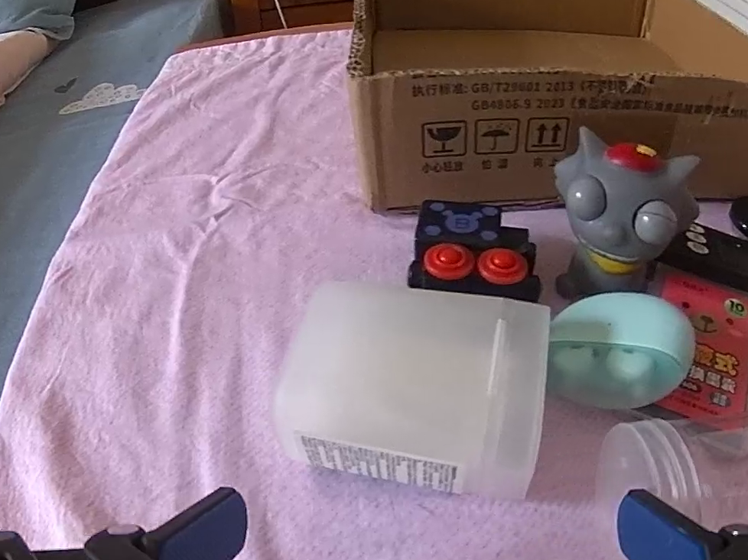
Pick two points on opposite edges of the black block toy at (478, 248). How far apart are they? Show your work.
True size ≈ 4.9 cm
Edges: (415, 241), (535, 256)
Size in pixels = √((535 - 415)² + (256 - 241)²) = 121 px
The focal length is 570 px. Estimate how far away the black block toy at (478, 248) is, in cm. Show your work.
Distance from the camera = focal length · true size / size in pixels = 570 · 4.9 / 121 = 23.1 cm
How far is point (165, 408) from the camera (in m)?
0.208
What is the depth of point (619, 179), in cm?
19.8
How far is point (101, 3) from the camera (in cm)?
83.1
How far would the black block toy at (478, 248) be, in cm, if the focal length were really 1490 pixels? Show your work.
Distance from the camera = focal length · true size / size in pixels = 1490 · 4.9 / 121 = 60.3 cm
